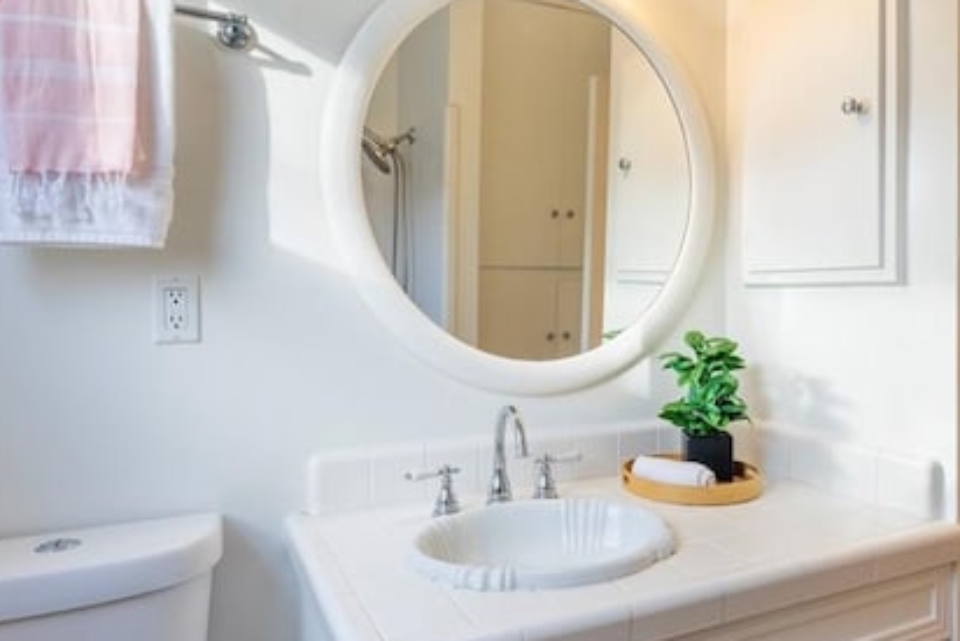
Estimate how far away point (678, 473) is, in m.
1.326
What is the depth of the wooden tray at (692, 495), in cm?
131.0
